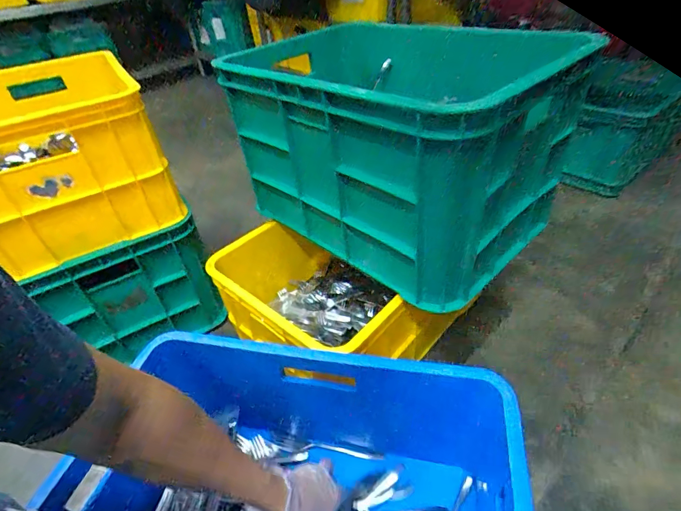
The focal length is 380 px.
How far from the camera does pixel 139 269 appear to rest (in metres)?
0.775

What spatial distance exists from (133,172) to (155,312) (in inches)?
12.58

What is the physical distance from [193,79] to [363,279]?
6.521ft

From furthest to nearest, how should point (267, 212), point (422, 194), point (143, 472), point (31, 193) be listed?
point (267, 212) → point (31, 193) → point (422, 194) → point (143, 472)

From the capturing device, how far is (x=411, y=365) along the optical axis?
50.0 cm

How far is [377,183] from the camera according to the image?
504 mm

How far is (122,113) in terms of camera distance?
613 mm

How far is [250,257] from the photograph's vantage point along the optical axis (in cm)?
96.9

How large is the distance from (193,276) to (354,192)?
454 millimetres

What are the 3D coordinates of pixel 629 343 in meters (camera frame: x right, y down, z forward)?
(0.551, 0.167, 0.731)

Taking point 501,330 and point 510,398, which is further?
point 501,330

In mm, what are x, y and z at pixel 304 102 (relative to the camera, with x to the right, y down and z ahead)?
(-51, -213, 534)

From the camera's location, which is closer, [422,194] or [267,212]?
[422,194]

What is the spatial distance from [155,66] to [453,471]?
8.766 ft

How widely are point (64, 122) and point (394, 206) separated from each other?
20.37 inches

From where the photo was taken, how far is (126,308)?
798mm

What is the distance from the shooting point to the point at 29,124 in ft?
1.923

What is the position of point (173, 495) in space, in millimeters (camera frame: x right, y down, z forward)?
(-231, 334, 533)

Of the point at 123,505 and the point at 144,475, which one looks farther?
the point at 123,505

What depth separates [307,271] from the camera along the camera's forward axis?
3.134ft

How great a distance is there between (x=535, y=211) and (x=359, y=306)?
389mm

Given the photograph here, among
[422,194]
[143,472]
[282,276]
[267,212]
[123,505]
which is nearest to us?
[143,472]

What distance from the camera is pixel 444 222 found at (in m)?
0.495
